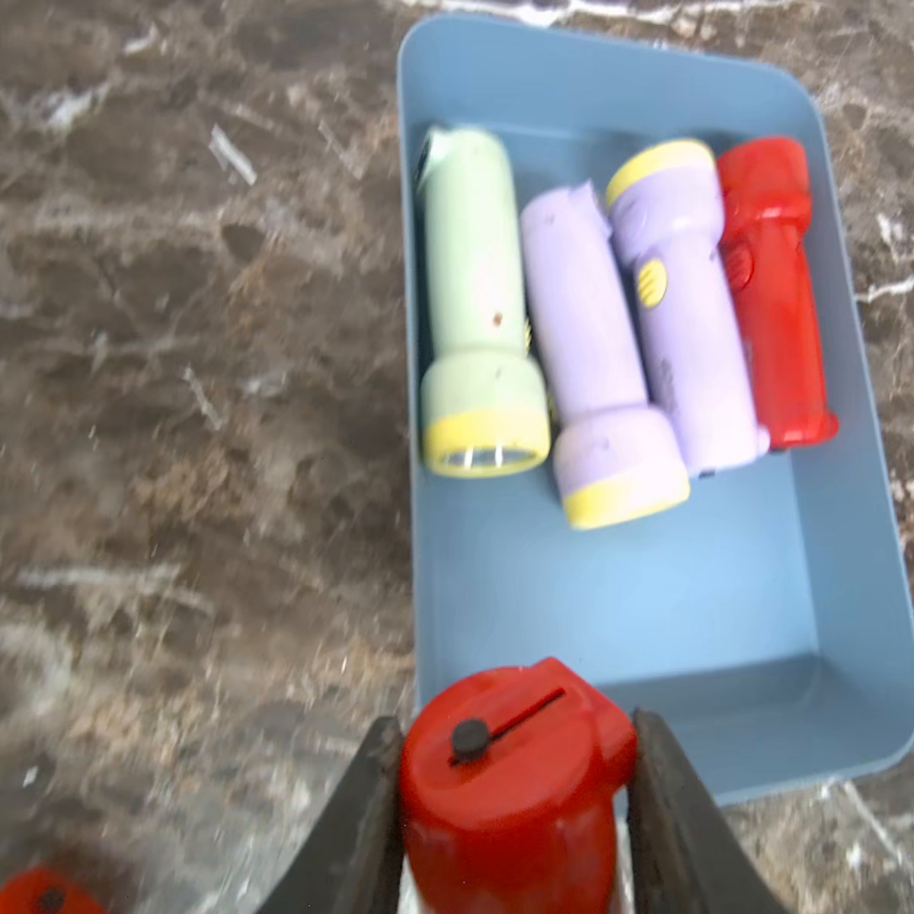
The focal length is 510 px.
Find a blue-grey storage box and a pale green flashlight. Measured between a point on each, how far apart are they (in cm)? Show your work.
Blue-grey storage box: pixel (659, 592), depth: about 21.5 cm
Pale green flashlight: pixel (472, 317), depth: about 17.5 cm
Gap in the image plane: about 12.3 cm
Depth gap = 21.5 - 17.5 = 4.0 cm
Straight-line distance = sqrt(gap in the image plane^2 + depth gap^2) = sqrt(12.3^2 + 4.0^2) = 12.9 cm
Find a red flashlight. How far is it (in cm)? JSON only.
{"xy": [512, 798], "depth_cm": 7.1}
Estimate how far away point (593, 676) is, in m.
0.203
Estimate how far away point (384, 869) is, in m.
0.077
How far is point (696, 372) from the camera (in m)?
0.196
